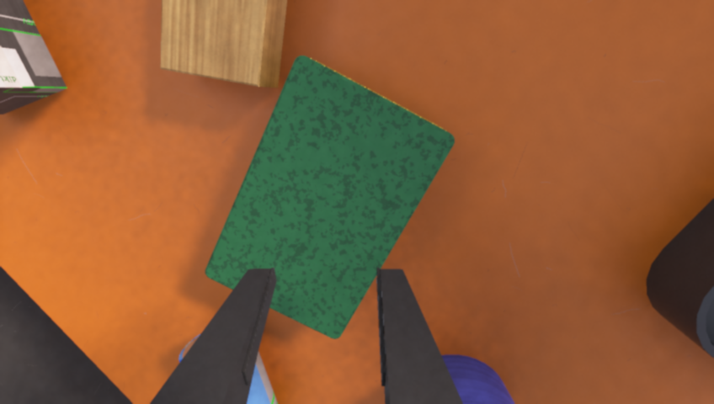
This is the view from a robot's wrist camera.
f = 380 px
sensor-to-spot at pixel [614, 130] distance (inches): 6.0
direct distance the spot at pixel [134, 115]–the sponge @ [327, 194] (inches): 3.9
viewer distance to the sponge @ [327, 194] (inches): 5.5
